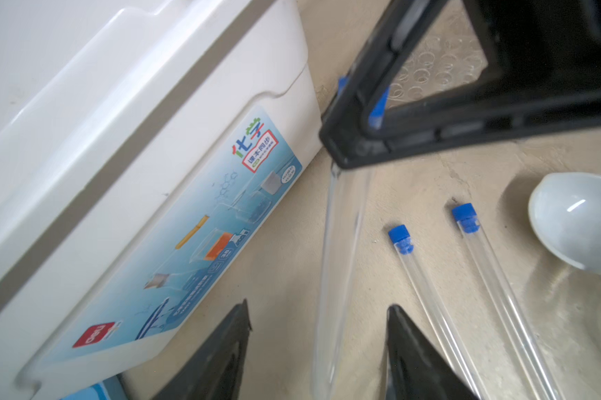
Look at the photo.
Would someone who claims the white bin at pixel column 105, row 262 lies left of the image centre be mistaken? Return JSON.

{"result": "no"}

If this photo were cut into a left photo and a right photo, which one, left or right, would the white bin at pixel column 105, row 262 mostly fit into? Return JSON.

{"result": "left"}

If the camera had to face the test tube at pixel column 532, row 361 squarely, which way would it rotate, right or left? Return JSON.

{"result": "right"}

